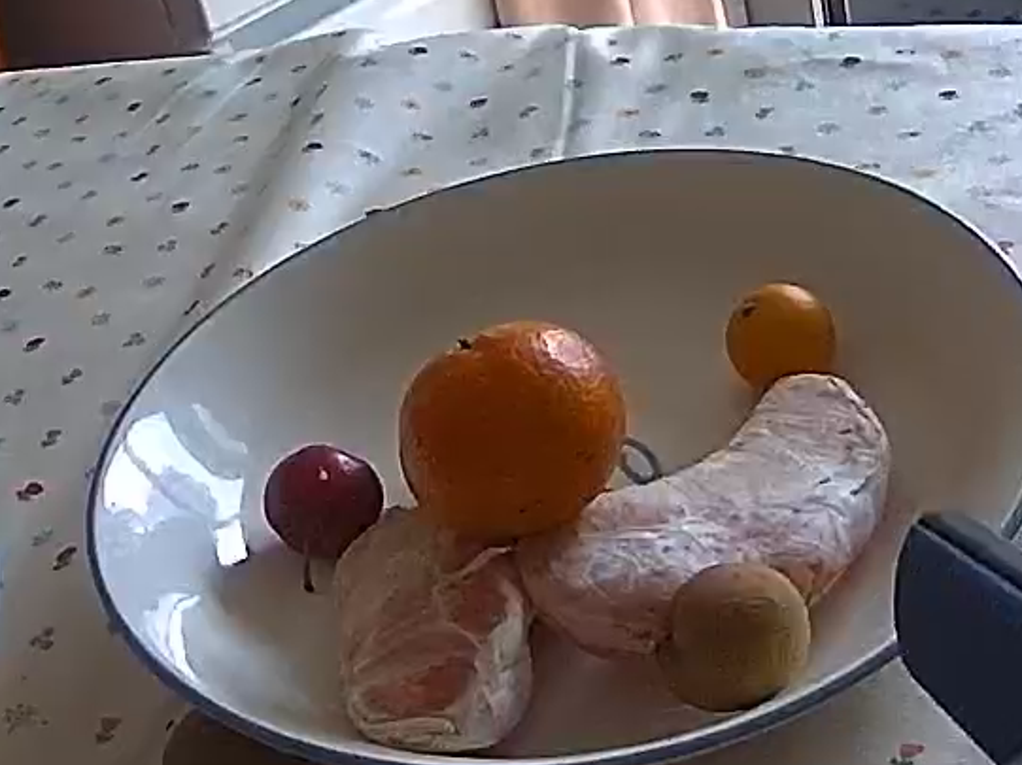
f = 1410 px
If the centre marker had to be moved to sit on the red fruit at (318, 495), should the marker go left or right?

left

After a horizontal flip of the image, would the brown round fruit at (737, 641) sit on the left side of the large orange at (516, 418)?

yes

Going from the top of the image toward the bottom, which do you get to later: the large orange at (516, 418) or the brown round fruit at (737, 641)?

the brown round fruit

Suppose I flip the picture like a mirror. Where does the brown round fruit at (737, 641) land relative to the red fruit at (318, 495): left or right?

left

Treating the image as a 2D array with row 0 at the bottom, is the large orange at (516, 418) in a higher-numbered row than the brown round fruit at (737, 641)?

yes

